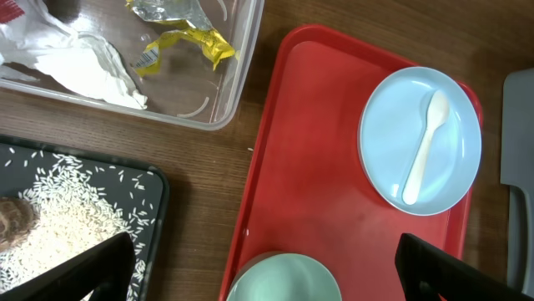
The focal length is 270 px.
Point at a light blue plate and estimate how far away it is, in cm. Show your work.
Location: (394, 117)
Edge pixels: (410, 213), (430, 69)
Size in pixels = sqrt((430 - 410)^2 + (213 - 69)^2) = 145 px
True size: about 18.5 cm
Depth = focal length * true size / size in pixels = 270 * 18.5 / 145 = 34.4 cm
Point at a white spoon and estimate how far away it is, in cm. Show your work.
Location: (438, 107)
Edge pixels: (407, 204), (444, 94)
Size in pixels = sqrt((444 - 407)^2 + (204 - 94)^2) = 116 px
True size: about 15.5 cm
Depth = focal length * true size / size in pixels = 270 * 15.5 / 116 = 36.1 cm
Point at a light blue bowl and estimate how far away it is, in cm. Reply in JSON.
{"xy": [288, 277], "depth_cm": 29.5}
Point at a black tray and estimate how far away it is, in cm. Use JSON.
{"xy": [17, 176], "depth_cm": 24.3}
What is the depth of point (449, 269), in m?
0.07
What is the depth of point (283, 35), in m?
0.32
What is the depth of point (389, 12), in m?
0.36
